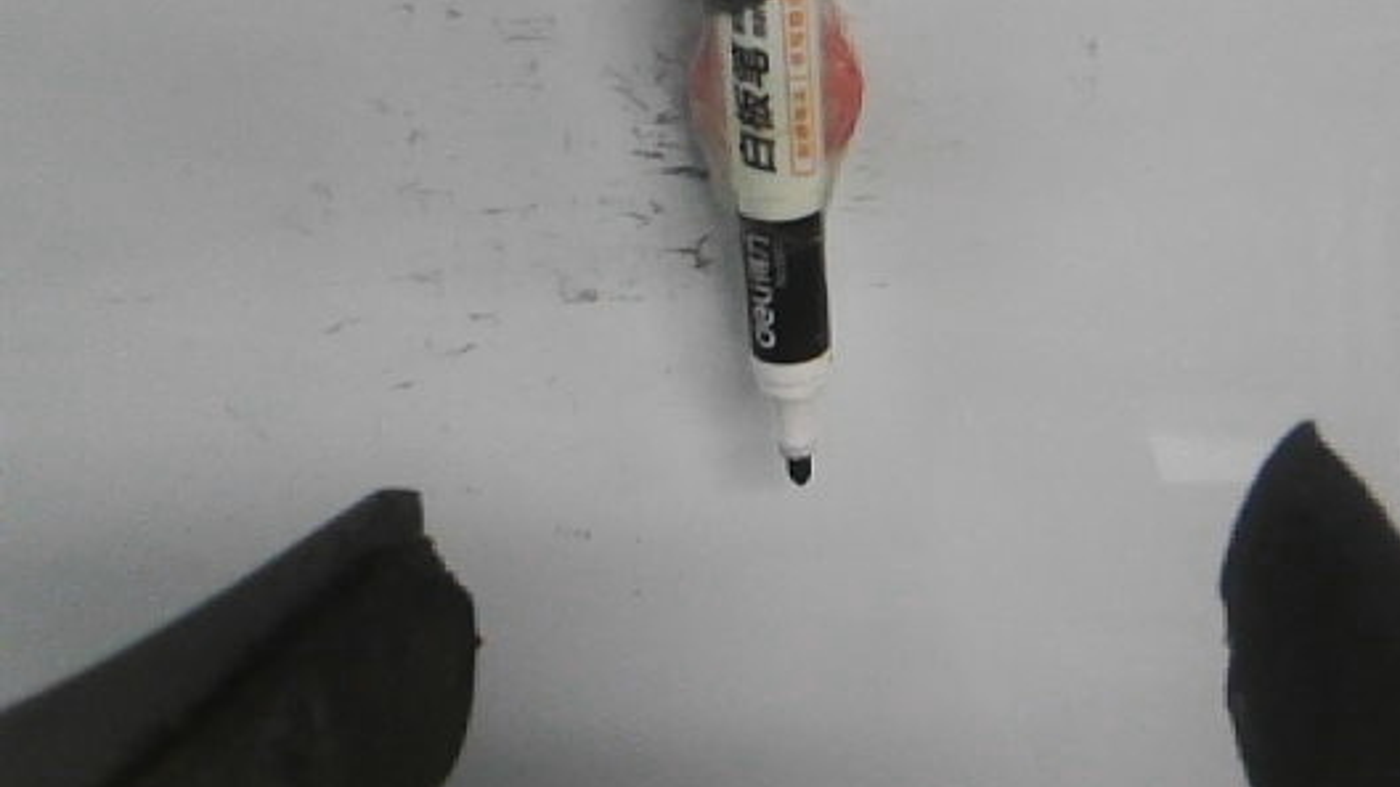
**Find the true width of the label at (780,253). In meters, please.**
0.014

**What is the depth value of the marker, in meters?**
0.204

